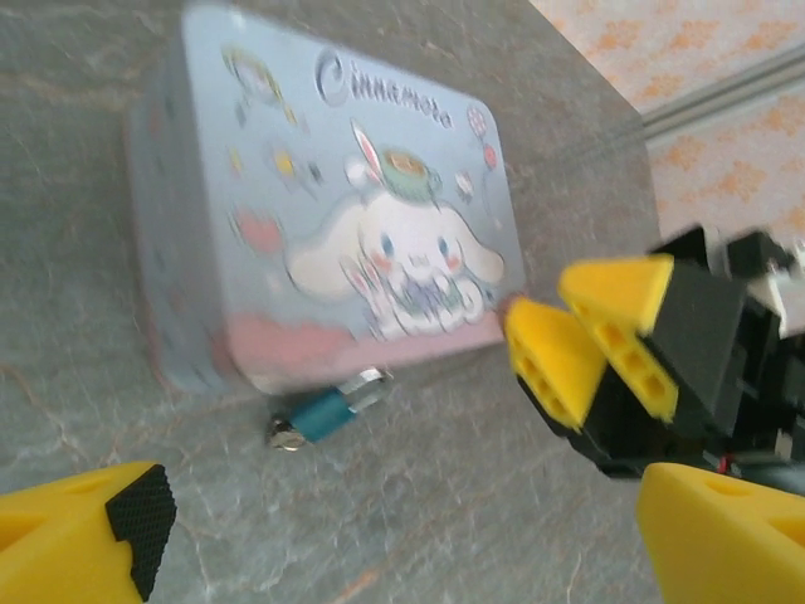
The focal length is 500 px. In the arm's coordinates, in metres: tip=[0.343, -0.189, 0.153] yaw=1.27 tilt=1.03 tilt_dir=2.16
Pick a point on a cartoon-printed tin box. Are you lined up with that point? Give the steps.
Cartoon-printed tin box: at (325, 219)
Spot straight below the gripper: (143, 464)
Error right in the picture ~ 0.025 m
Error up in the picture ~ 0.084 m
Picture right, in the arm's axes = (cos(yaw), sin(yaw)) = (cos(1.27), sin(1.27)) = (0.296, 0.955)
Picture up, in the arm's axes = (-sin(yaw), cos(yaw)) = (-0.955, 0.296)
Move = error right * picture right + error up * picture up = 0.025 * (0.296, 0.955) + 0.084 * (-0.955, 0.296) = (-0.073, 0.049) m
New position = tip + move = (0.343, -0.189) + (-0.073, 0.049) = (0.270, -0.140) m
Distance to move = sqrt((-0.073)**2 + 0.049**2) = 0.088 m
Lined up (within 0.02 m)? 0.088 >= 0.02, so no
